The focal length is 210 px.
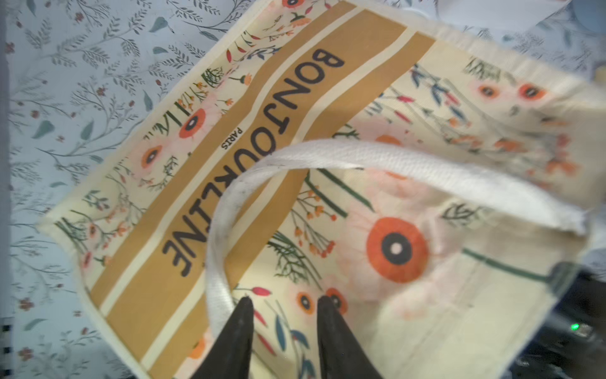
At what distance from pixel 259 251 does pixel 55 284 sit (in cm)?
35.2

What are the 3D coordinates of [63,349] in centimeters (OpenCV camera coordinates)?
(-32.3, 21.9, 30.4)

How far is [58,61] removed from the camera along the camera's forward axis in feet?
1.06

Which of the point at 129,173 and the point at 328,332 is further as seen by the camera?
the point at 129,173

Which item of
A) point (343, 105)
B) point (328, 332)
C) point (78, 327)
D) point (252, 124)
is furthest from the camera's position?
point (78, 327)

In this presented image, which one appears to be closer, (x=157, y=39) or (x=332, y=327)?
(x=332, y=327)

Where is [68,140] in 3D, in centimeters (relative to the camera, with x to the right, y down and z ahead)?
(-33.0, -6.7, 31.7)

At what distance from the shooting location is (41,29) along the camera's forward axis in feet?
1.06

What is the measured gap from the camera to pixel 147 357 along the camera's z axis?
180mm

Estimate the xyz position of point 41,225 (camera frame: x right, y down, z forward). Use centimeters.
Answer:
(-35.7, 5.1, 30.6)

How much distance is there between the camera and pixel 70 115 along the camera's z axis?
0.32 m

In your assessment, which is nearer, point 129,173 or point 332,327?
point 332,327

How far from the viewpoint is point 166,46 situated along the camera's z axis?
33.6cm

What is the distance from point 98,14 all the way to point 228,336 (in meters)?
0.48

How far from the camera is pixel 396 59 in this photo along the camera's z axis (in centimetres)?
16.4

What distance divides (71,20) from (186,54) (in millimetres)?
180

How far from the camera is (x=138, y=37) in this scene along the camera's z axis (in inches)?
13.12

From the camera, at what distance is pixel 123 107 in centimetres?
32.6

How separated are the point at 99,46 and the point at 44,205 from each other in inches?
9.43

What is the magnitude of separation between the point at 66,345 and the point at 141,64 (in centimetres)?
40.5

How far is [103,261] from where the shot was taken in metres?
0.22

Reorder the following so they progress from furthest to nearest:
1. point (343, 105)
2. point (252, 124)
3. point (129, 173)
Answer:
point (129, 173)
point (252, 124)
point (343, 105)

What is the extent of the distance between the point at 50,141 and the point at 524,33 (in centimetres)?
80.0
